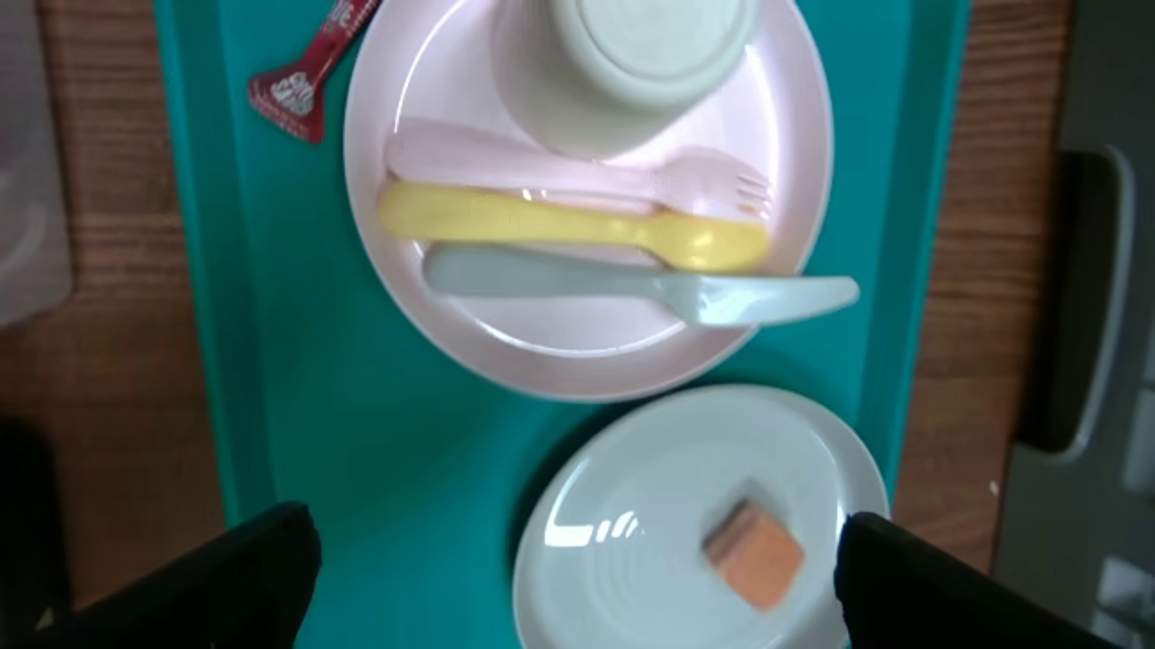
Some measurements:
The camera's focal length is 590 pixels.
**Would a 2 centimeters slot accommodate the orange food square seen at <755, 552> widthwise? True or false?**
false

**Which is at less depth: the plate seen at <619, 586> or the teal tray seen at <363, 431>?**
That would be the teal tray.

